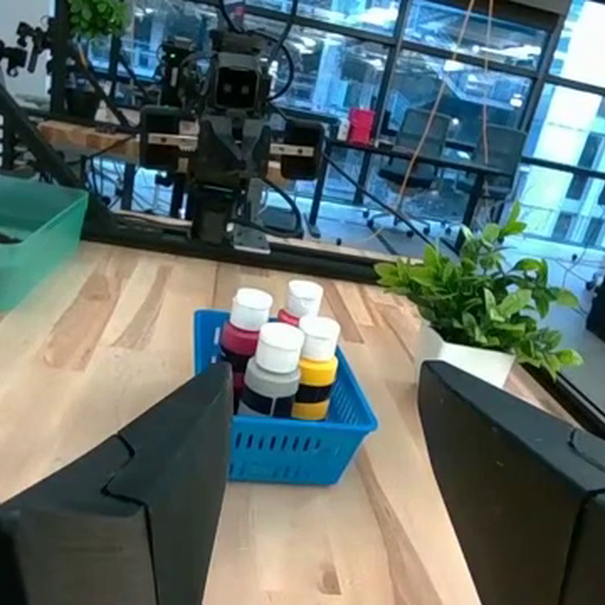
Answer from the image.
(1) quick check: the blue basket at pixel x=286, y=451 left or right of the tool tip
Solution: Left
(2) tcp to the blue basket along the approach axis, how far
In inches, please.
Solution: About 7.4 in
(3) Is the blue basket higher or lower than the gripper's aim point in the wrist camera, and by what distance, in inches?
Solution: Down: 5.9 in
